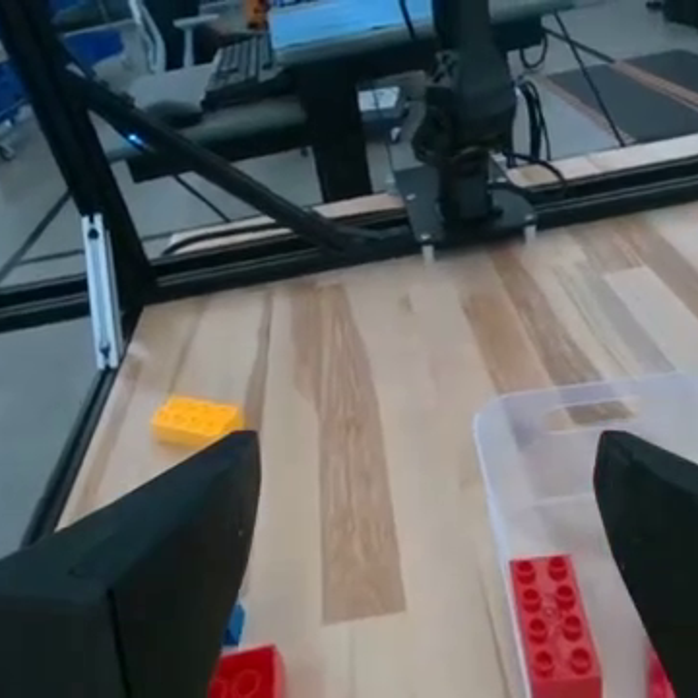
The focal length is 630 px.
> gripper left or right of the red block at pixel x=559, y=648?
Left
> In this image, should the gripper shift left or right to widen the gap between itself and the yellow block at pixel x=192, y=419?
Right
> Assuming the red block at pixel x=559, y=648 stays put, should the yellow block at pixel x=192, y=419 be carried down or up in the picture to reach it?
Down
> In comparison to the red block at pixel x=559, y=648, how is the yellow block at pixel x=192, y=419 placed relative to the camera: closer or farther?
Farther
